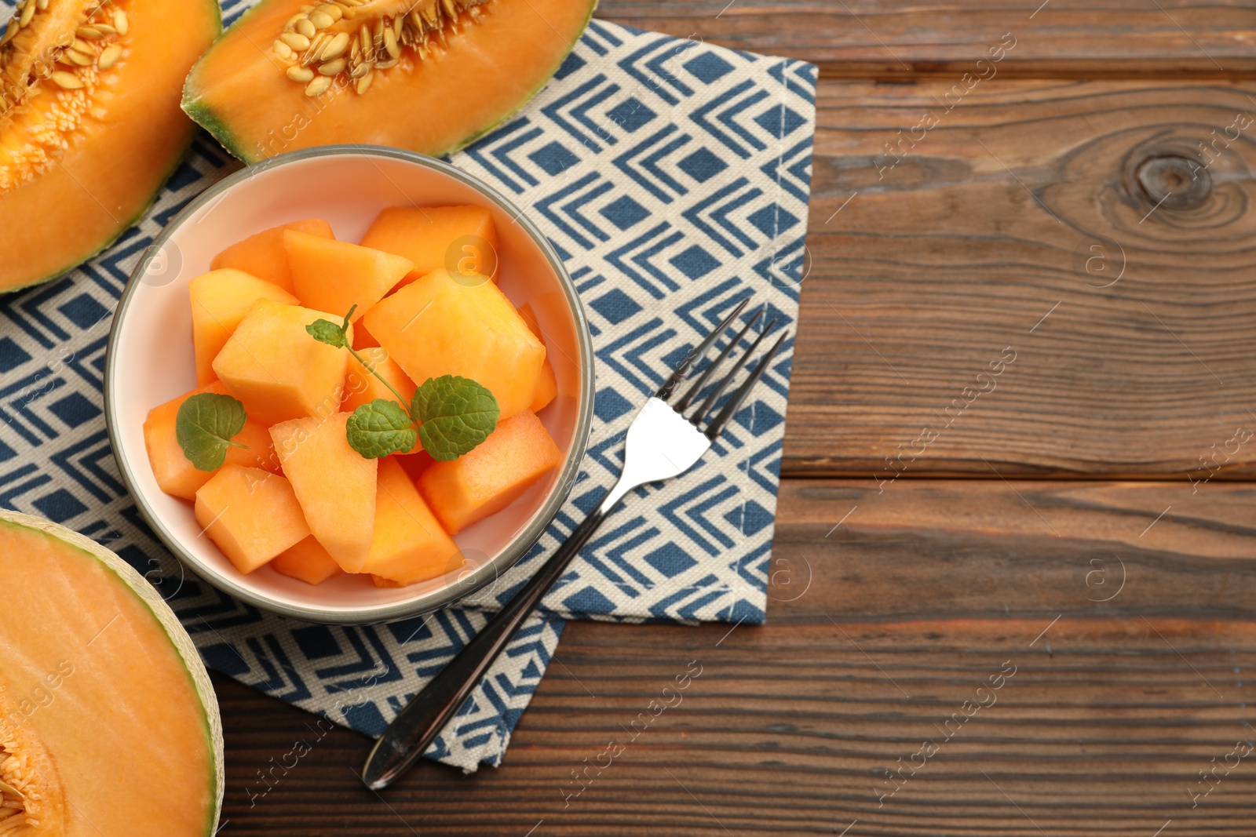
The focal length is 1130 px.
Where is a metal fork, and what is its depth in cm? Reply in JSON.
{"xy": [640, 464], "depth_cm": 38.5}
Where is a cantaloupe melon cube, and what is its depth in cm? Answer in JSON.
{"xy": [460, 336], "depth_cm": 33.3}
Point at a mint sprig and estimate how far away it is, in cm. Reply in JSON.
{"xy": [424, 416], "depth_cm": 33.0}
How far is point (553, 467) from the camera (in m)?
0.353
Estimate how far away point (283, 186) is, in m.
0.361
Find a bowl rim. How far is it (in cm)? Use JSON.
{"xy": [481, 570], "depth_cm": 33.2}
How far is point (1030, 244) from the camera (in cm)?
41.3
